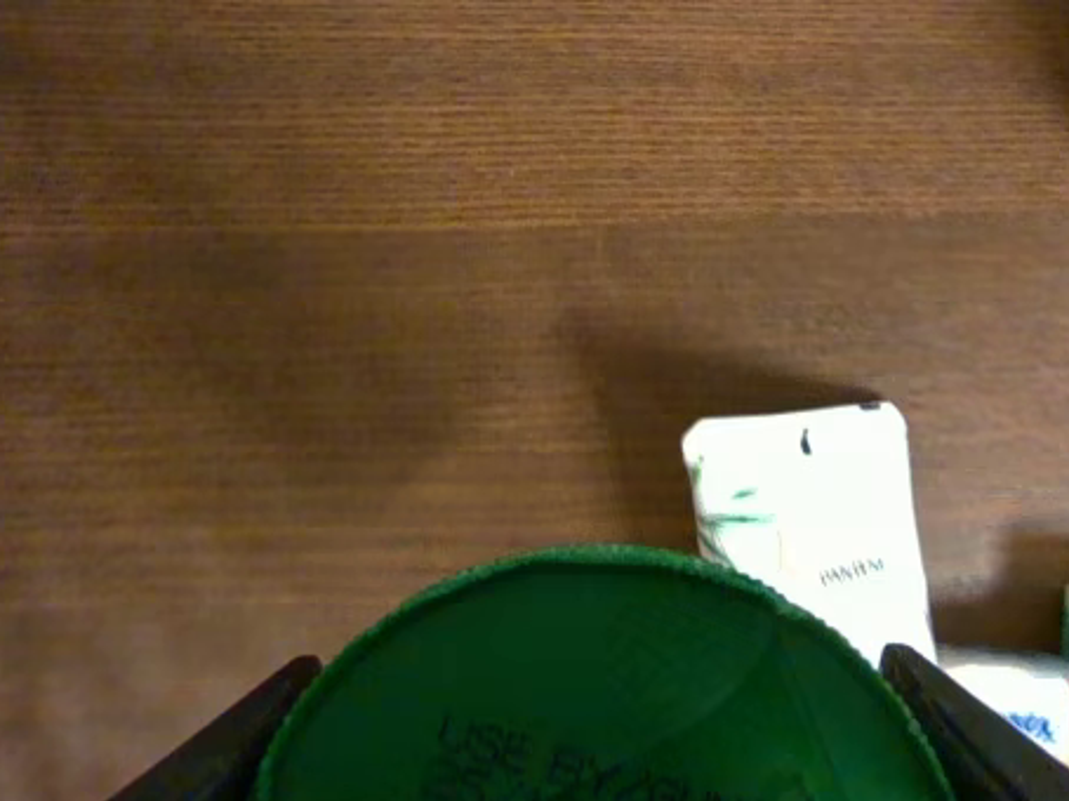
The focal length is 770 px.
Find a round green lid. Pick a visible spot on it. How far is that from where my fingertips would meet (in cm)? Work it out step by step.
Where the fingertips would meet: at (603, 697), depth ≈ 9.5 cm
Round green lid: at (599, 698), depth ≈ 6.6 cm
Ahead = object depth - fingertip depth = 6.6 - 9.5 = -2.9 cm
Right of the fingertips ≈ 0.0 cm
Down from the fingertips ≈ -1.0 cm
Distance = √(ahead² + right² + down²) = √((-2.9)² + 0.0² + (-1.0)²) = 3.1 cm
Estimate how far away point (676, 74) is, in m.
0.211
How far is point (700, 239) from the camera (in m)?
0.214
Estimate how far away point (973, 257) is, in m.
0.219
